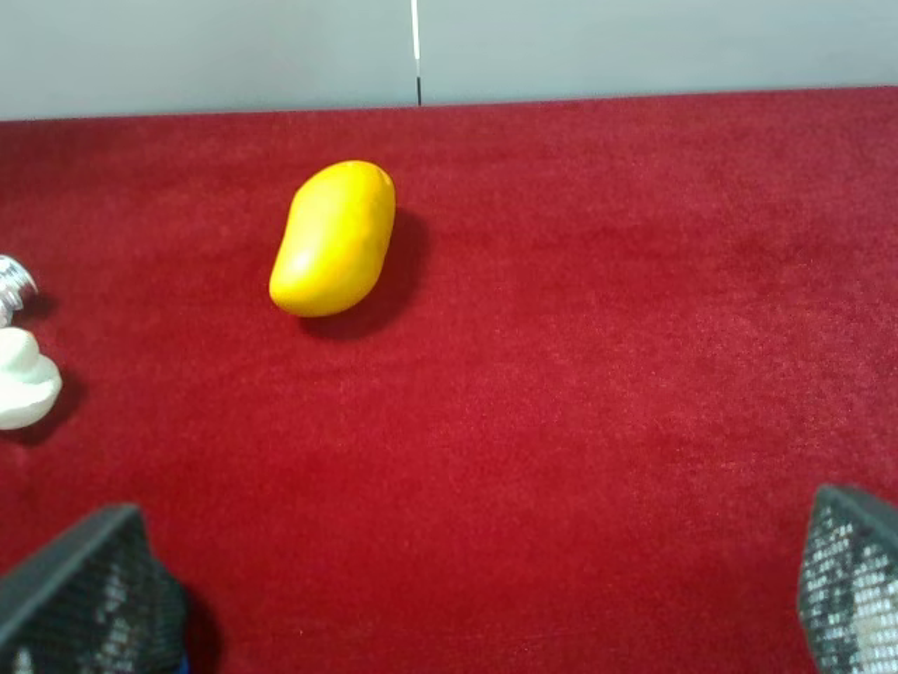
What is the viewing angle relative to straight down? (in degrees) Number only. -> 42
